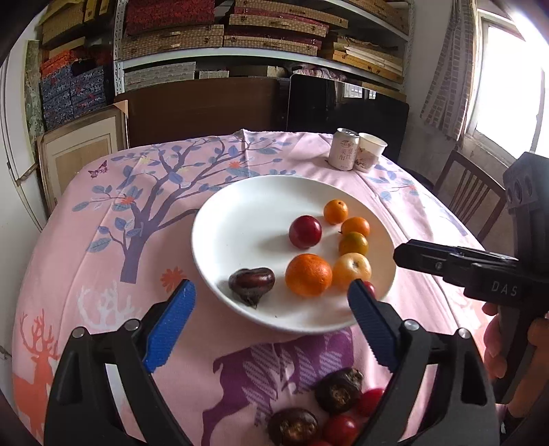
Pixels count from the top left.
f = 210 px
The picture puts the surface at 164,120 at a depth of 898 millimetres.
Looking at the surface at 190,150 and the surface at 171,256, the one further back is the surface at 190,150.
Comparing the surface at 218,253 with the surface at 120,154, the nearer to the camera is the surface at 218,253.
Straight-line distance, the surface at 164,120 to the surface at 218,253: 1009 millimetres.
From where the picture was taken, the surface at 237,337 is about 182 millimetres away.
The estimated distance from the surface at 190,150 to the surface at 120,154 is 205 millimetres.
